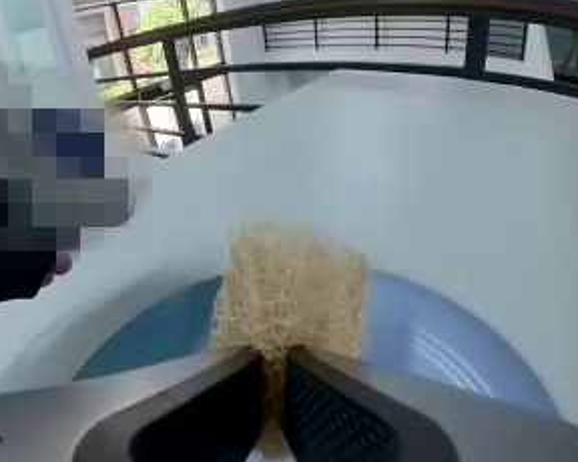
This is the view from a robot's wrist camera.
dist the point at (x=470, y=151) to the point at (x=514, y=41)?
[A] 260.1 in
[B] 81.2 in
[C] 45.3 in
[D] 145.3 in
[A]
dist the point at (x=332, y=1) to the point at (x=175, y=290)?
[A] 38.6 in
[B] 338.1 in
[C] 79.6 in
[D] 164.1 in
[A]
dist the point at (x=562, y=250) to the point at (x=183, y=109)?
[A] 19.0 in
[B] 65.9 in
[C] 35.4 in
[B]
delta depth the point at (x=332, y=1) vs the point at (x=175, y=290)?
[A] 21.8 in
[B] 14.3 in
[A]
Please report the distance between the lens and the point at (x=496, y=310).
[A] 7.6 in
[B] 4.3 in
[A]
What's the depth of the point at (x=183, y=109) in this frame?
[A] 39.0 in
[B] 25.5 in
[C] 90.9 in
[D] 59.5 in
[D]
